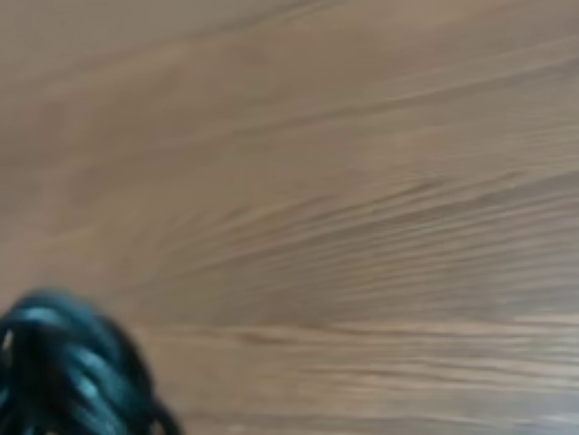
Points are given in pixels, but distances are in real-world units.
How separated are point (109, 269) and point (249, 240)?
162 millimetres

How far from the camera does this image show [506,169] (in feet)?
1.760

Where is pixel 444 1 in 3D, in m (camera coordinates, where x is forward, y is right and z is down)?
(0.673, 0.144, -0.198)

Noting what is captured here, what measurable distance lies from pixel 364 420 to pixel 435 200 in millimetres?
179

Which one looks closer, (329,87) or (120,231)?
(329,87)

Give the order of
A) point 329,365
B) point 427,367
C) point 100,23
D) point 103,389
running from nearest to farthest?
1. point 103,389
2. point 427,367
3. point 329,365
4. point 100,23

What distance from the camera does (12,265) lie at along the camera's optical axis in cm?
80.5

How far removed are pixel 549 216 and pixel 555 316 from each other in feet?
0.255

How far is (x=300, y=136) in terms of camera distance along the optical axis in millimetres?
675

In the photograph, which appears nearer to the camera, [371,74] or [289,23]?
[371,74]

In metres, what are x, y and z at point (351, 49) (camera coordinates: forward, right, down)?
(0.703, 0.061, -0.159)

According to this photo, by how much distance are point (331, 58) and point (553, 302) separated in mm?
351

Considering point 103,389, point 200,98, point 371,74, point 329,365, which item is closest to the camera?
point 103,389

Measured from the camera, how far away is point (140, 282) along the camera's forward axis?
2.236 ft

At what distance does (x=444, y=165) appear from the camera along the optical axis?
0.570 m

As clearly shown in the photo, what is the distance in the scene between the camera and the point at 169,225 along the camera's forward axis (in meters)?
0.705

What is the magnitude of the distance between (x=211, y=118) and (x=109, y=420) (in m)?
0.577

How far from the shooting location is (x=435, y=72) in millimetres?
629

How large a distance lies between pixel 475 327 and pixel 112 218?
0.419 m

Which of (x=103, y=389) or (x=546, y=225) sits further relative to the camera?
(x=546, y=225)

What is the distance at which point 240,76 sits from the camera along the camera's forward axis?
0.773 meters

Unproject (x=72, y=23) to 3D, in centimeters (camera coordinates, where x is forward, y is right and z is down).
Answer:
(90.4, -25.6, -22.9)

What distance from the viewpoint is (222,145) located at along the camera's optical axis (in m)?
0.727
